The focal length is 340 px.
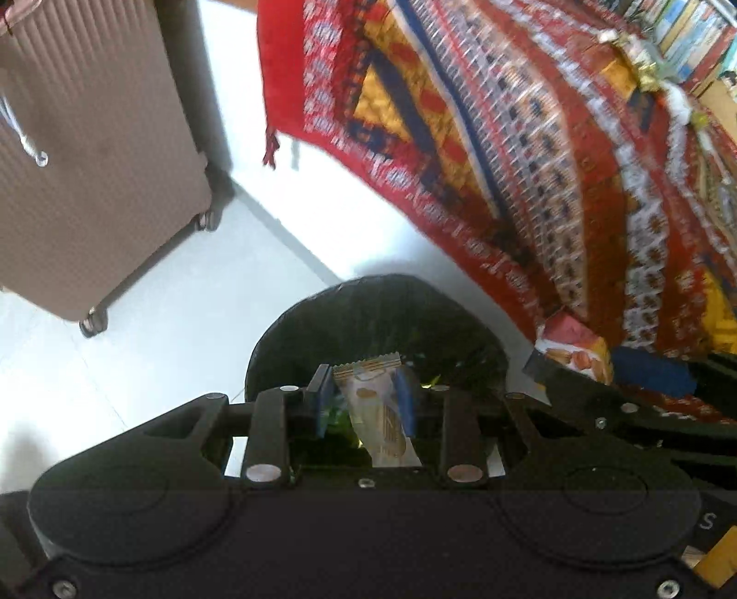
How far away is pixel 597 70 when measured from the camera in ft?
0.73

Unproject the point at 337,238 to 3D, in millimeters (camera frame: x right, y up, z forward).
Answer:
(-51, 92, 611)

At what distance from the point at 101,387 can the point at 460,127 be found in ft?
2.97

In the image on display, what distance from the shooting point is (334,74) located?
27.5cm

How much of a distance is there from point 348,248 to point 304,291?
234mm

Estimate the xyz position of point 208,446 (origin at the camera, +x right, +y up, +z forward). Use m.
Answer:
(-0.037, -0.037, 0.069)

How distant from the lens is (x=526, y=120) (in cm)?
19.6

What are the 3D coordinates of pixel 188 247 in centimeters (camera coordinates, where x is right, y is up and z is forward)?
(-45.3, 11.1, 79.2)

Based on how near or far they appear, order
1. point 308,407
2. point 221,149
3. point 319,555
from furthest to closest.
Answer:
point 221,149, point 308,407, point 319,555

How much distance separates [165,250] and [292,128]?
1.961 feet

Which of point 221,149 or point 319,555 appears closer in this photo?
point 319,555

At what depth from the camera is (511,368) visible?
0.45 meters

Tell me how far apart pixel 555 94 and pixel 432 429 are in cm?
22.5

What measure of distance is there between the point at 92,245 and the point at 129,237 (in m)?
0.10

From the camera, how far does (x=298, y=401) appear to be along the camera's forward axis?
10.0 centimetres

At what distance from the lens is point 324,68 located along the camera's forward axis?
0.28m

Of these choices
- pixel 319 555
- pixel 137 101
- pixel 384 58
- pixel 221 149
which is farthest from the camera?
pixel 221 149

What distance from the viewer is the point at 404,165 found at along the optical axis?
0.33m

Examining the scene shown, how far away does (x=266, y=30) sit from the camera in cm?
25.9

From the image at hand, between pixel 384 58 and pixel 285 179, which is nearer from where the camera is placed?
pixel 384 58

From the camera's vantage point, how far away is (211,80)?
518mm

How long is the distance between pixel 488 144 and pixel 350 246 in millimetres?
382

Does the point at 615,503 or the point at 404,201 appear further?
the point at 404,201
